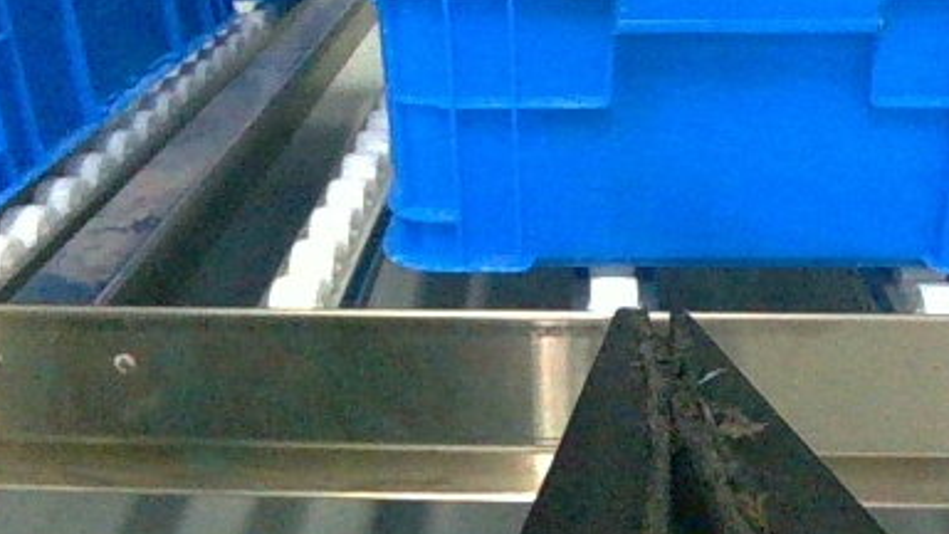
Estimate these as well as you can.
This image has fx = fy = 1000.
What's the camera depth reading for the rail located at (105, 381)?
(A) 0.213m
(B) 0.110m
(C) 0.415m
C
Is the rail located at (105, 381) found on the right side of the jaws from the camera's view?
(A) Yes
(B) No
B
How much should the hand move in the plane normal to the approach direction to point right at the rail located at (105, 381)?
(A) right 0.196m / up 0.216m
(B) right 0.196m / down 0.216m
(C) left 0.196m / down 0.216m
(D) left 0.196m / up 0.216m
C
